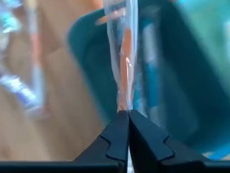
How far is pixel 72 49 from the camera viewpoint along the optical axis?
0.227 m

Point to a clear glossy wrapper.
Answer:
(124,51)

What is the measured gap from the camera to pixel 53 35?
30.0cm

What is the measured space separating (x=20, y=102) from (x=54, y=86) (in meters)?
0.051

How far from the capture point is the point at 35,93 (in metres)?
0.275

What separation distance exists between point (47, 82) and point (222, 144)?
235 millimetres

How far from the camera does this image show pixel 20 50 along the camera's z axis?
28.7 centimetres

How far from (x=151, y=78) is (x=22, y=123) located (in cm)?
18.3

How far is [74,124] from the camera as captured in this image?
0.911ft

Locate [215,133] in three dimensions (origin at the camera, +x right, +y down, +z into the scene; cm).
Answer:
(12.6, 5.8, 25.4)

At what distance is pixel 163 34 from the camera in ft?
0.886

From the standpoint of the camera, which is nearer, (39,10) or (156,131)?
(156,131)

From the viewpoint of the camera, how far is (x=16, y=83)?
0.275 metres

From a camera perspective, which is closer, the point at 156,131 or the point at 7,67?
the point at 156,131

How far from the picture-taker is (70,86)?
287 millimetres

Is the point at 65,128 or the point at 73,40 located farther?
the point at 65,128

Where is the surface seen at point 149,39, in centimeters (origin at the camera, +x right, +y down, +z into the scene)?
(4.6, -6.2, 26.5)

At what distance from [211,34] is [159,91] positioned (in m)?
0.145
